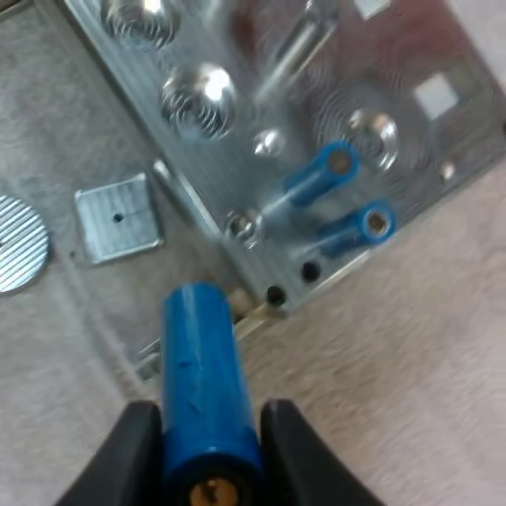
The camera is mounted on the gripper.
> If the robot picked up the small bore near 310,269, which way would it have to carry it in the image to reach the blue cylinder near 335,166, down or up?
Up.
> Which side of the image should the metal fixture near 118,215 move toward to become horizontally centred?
Right.
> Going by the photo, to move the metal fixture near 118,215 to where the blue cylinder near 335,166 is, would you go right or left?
Right.
